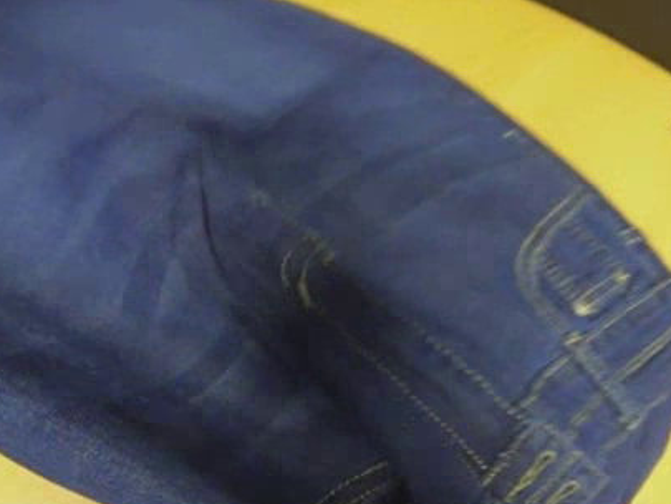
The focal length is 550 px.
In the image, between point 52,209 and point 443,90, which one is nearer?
point 52,209

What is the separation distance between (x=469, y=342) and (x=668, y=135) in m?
0.281

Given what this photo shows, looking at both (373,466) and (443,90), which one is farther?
(443,90)

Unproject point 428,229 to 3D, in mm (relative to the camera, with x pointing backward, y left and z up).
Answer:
(-223, -39, 11)

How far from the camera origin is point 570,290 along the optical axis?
22.6 cm

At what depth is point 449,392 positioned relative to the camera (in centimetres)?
18.3

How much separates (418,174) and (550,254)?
0.244 ft

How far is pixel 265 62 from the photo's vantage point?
26.5 centimetres

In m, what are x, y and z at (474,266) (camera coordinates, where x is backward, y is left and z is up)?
(-0.218, -0.058, -0.005)

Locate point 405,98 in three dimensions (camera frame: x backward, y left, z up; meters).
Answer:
(-0.275, -0.037, 0.095)

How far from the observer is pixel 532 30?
14.67 inches

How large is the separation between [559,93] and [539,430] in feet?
0.851

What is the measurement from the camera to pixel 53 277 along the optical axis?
17.9cm

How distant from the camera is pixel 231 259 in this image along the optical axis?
0.199 m

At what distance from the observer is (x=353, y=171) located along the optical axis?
0.772 feet

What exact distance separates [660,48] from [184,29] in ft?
1.358

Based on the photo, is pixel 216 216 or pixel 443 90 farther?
pixel 443 90

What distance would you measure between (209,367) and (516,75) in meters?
0.292

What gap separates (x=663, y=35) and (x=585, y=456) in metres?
0.441

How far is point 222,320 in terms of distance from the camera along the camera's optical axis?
0.184 meters

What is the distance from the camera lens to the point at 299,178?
228 millimetres
